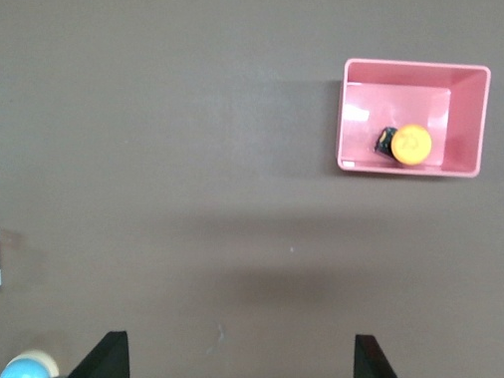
Question: Width across the yellow button at <412, 140>, please. (Unit: inches)
Answer: 1.5 inches

